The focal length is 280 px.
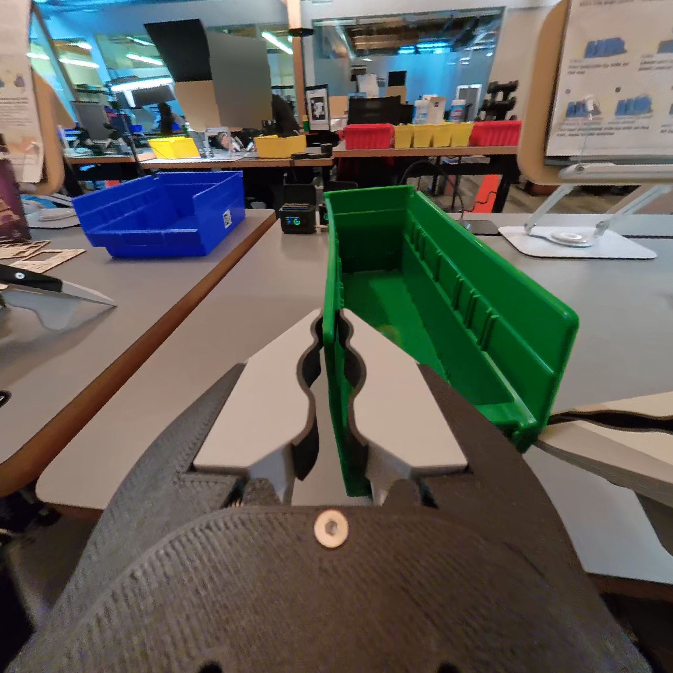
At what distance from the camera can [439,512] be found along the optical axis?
0.053 meters

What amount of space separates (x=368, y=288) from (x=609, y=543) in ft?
0.950

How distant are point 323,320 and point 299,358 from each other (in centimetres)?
3.1

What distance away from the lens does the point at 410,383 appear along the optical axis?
87mm

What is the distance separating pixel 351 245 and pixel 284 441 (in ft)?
1.085

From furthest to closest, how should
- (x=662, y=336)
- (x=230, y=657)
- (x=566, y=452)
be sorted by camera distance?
(x=662, y=336)
(x=566, y=452)
(x=230, y=657)

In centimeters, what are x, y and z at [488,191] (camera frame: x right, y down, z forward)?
(158.4, -151.1, 293.7)

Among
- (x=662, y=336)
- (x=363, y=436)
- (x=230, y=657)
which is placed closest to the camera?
(x=230, y=657)

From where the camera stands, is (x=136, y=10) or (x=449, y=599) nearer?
(x=449, y=599)

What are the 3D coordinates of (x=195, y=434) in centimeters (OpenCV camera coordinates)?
(-3.5, 2.5, 7.1)

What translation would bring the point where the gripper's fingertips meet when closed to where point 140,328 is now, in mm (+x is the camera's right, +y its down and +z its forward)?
(-242, 5, 195)

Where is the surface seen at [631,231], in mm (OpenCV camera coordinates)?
(628, -223, 601)

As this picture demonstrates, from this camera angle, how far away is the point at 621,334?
0.333 metres

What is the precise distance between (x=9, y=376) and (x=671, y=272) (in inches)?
35.33

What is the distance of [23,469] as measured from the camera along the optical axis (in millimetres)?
222

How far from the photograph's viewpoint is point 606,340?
1.066ft

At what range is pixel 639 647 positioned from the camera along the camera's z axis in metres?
0.186

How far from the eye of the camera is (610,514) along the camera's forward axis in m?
0.187

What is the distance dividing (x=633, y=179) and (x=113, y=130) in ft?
9.858

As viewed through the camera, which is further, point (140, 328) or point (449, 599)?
point (140, 328)

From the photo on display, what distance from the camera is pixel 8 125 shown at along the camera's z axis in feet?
1.920

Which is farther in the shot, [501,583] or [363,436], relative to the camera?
[363,436]

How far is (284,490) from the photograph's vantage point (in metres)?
0.072

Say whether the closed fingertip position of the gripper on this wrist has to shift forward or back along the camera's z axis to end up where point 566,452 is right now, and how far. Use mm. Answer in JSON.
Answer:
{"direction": "back", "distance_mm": 25}

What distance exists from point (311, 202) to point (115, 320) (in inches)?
17.97

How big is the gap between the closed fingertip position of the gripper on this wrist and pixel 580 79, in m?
0.544

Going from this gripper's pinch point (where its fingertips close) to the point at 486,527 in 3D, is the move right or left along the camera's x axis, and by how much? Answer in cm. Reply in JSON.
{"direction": "right", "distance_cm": 2.9}
